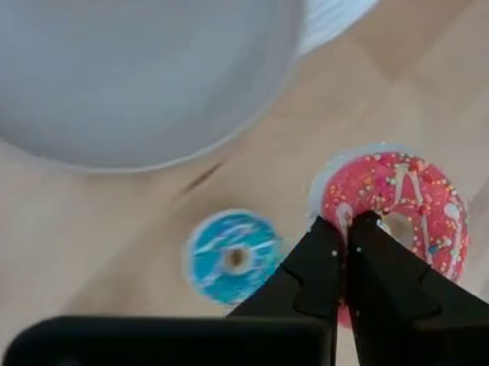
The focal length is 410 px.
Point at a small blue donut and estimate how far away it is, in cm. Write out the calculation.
Pixel: (236, 245)
Endpoints: (196, 290), (265, 221)
Apparent span = √((265 − 196)² + (290 − 221)²) = 98 px
True span ≈ 4.8 cm
Distance = focal length × true span ÷ apparent span = 410 × 4.8 ÷ 98 = 20.1 cm
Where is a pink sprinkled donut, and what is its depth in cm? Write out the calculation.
Pixel: (379, 179)
Endpoints: (326, 170), (466, 230)
Apparent span = √((466 − 326)² + (230 − 170)²) = 152 px
True span ≈ 4.0 cm
Distance = focal length × true span ÷ apparent span = 410 × 4.0 ÷ 152 = 10.8 cm
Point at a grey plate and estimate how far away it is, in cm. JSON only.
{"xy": [117, 70], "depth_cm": 20.4}
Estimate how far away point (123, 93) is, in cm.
20.4
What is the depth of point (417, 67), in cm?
26.6
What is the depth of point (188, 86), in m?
0.215
